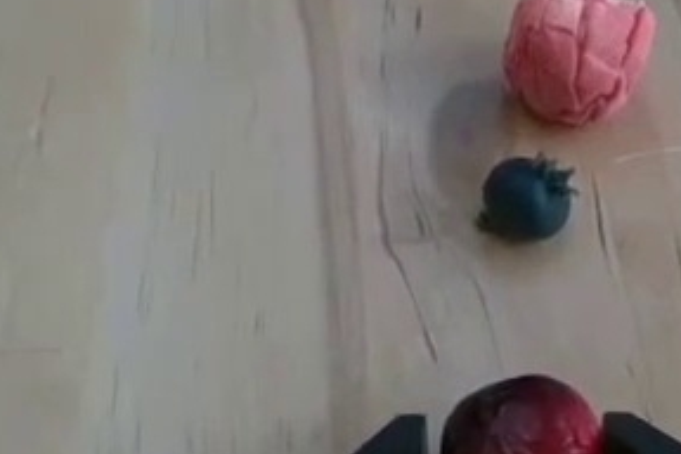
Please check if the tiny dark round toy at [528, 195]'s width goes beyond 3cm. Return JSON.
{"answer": false}
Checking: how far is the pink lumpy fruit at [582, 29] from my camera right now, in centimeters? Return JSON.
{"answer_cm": 13.4}
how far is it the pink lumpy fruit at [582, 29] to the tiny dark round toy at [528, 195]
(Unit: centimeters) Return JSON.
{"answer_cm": 3.1}
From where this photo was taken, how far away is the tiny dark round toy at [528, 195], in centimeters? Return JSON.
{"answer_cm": 13.0}
